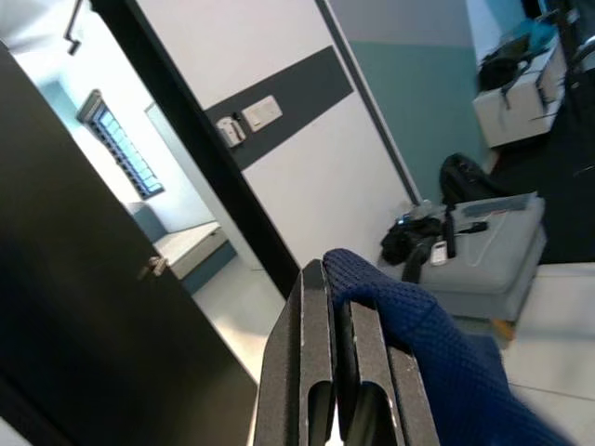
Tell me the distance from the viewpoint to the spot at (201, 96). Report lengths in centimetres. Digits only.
108.2
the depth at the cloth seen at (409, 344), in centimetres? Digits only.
7.7
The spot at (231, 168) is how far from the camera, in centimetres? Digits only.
111.1
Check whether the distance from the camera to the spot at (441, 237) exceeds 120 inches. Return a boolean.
false
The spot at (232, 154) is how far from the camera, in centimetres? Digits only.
112.4
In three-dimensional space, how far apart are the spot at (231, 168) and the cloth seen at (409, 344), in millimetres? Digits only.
1074
